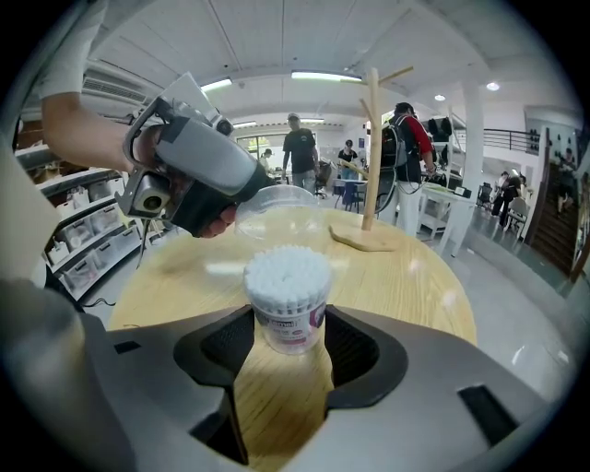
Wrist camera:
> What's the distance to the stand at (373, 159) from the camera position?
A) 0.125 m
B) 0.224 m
B)
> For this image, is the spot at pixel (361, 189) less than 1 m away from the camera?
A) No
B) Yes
A)
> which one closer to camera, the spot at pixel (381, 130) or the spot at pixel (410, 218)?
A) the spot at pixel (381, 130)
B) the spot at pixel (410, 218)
A)
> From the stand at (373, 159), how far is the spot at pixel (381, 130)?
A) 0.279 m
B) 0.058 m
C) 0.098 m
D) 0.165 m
B)
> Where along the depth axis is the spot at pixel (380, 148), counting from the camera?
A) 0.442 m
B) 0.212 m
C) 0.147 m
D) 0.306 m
B)
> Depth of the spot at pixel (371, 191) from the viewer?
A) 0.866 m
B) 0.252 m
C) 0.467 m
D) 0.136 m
B)
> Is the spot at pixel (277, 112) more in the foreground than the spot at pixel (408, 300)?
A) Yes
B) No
B)
